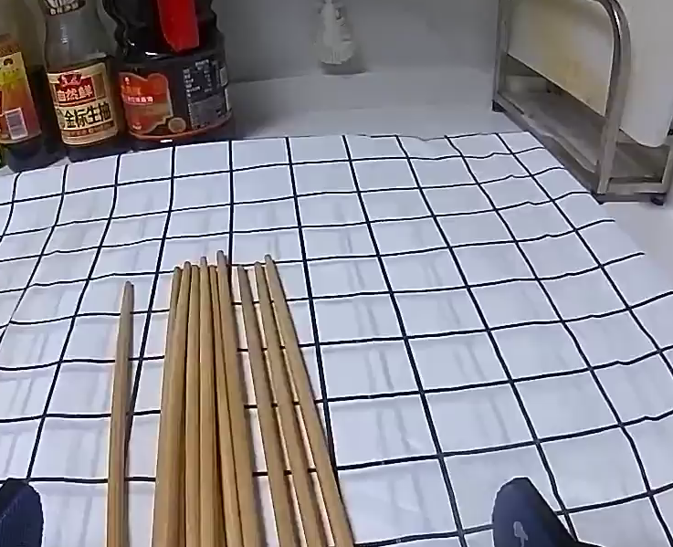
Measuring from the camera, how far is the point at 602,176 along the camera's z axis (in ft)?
1.364

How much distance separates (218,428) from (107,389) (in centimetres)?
6.9

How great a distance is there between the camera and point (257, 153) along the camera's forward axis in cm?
45.1

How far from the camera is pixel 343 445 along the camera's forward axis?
243 millimetres

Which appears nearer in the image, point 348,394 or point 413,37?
point 348,394

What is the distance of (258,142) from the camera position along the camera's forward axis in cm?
45.9

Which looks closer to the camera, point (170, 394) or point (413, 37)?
point (170, 394)

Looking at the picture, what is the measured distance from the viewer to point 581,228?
36.7 cm

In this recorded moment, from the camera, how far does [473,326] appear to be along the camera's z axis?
306mm

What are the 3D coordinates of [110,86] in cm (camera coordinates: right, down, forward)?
(-20.3, -18.0, 47.3)

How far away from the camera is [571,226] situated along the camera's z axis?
1.222ft

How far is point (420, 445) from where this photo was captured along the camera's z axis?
0.242m

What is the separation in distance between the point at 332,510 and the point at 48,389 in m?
0.164

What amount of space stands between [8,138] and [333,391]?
425mm

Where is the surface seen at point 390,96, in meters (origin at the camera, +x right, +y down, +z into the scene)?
(0.060, -0.190, 0.583)

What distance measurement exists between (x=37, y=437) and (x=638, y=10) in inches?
18.97

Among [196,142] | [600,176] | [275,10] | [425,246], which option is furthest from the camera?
[275,10]

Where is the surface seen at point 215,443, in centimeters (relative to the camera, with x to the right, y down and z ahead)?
(-5.3, 7.6, 24.0)

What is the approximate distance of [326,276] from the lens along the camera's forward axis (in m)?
0.344

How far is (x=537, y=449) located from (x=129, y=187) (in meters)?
0.356

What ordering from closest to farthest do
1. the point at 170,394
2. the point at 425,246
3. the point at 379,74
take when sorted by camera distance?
1. the point at 170,394
2. the point at 425,246
3. the point at 379,74

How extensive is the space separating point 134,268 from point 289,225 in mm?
111
